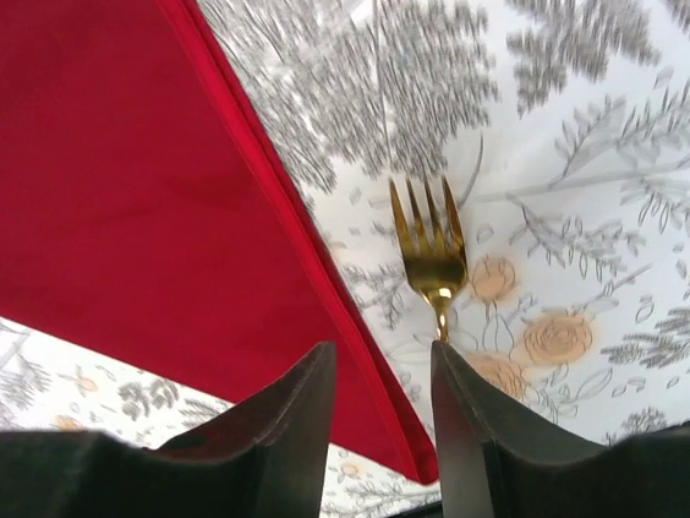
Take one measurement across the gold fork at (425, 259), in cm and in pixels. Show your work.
Actual size ≈ 2.4 cm
Edges: (404, 264), (464, 250)
Size in the image = √((464 - 404)² + (264 - 250)²) = 62 px
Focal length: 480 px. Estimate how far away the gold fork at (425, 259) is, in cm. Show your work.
Distance = focal length × actual size / size in the image = 480 × 2.4 / 62 = 18.6 cm
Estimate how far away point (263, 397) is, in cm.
9.8
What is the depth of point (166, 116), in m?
0.17
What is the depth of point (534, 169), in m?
0.16
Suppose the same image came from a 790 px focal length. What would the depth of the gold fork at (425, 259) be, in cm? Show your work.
Distance = focal length × actual size / size in the image = 790 × 2.4 / 62 = 30.6 cm
